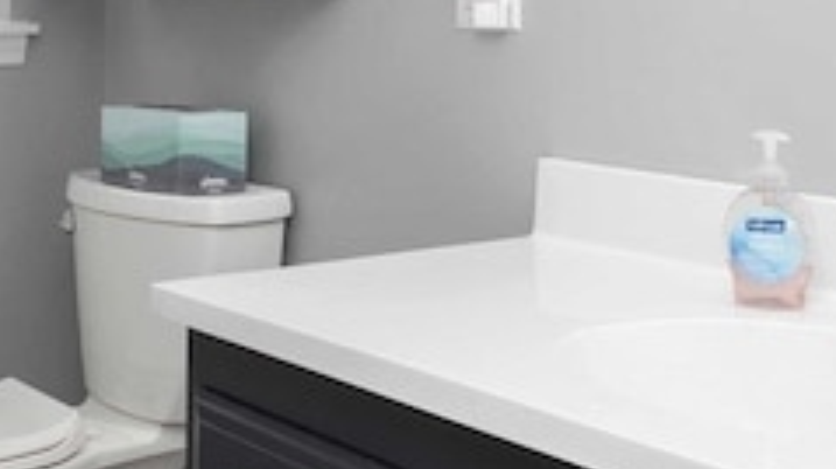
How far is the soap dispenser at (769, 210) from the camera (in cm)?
167.6
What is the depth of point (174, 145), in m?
2.684
